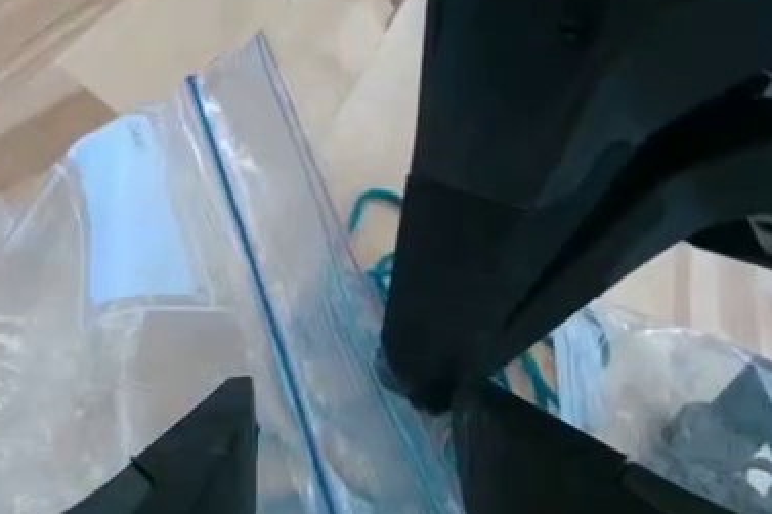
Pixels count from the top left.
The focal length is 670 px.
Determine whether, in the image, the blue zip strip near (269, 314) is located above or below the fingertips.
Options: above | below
above
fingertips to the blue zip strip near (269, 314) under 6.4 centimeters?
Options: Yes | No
No
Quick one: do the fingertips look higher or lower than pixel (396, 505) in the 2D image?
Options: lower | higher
higher
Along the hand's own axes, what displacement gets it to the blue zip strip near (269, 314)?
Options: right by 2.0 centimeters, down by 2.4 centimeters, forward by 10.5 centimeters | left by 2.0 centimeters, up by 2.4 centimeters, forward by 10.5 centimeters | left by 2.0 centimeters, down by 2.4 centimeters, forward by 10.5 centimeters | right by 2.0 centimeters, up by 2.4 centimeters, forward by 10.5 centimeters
left by 2.0 centimeters, down by 2.4 centimeters, forward by 10.5 centimeters
